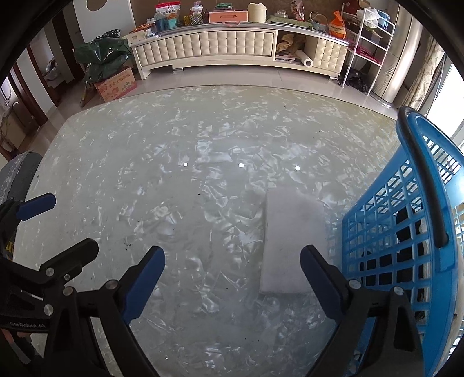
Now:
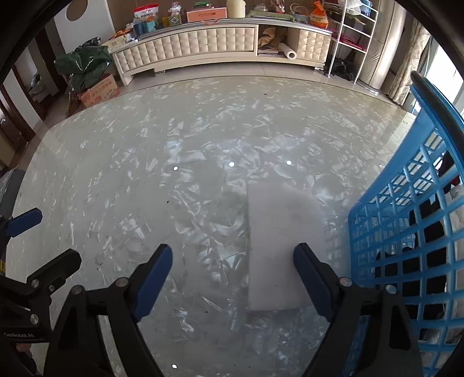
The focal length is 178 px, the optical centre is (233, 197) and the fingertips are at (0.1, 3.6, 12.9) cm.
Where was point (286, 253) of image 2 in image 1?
[294, 245]
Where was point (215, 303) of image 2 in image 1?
[235, 281]
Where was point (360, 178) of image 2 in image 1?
[360, 188]
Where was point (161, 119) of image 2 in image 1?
[191, 120]
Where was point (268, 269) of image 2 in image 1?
[279, 257]
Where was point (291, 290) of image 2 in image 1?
[296, 277]
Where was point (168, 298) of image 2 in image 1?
[194, 276]
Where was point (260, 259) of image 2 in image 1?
[273, 249]
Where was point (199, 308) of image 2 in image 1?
[221, 285]
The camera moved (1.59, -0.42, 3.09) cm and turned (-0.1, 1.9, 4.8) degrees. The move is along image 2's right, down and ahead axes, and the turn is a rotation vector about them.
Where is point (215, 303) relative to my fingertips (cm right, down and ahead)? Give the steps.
In image 1: (235, 281)
Lens distortion: too large to triangulate
Depth by eye ≈ 11.4 cm
Right of the camera ≈ -1.3 cm
Down from the camera ≈ 7.8 cm
From the fingertips = (right, down, depth) - fingertips = (-1.3, 7.8, 11.4) - (0.1, 3.6, 12.9) = (-1.4, 4.2, -1.5) cm
Would closing now pinch that exact spot? no
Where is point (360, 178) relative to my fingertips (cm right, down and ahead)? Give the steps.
In image 1: (360, 188)
Lens distortion: too large to triangulate
Depth by eye ≈ 15.7 cm
Right of the camera ≈ 13.8 cm
Down from the camera ≈ -2.1 cm
From the fingertips = (right, down, depth) - fingertips = (13.8, -2.1, 15.7) - (0.1, 3.6, 12.9) = (13.7, -5.7, 2.8) cm
Would closing now pinch that exact spot? no
